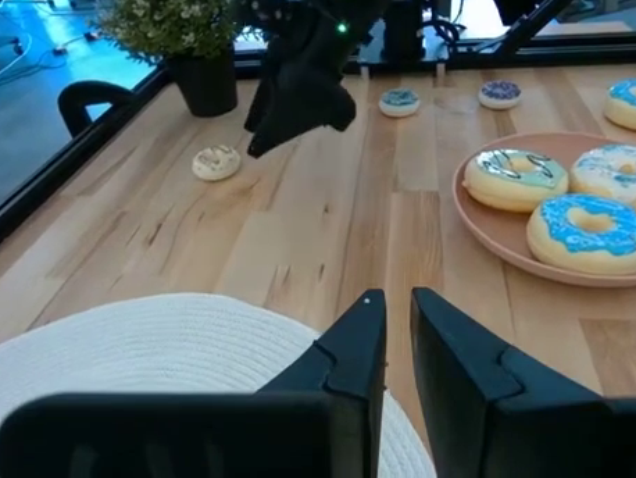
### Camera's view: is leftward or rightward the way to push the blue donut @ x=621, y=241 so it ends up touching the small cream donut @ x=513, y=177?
leftward

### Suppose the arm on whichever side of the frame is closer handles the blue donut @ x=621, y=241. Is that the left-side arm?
no

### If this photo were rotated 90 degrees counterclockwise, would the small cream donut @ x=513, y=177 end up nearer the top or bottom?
top

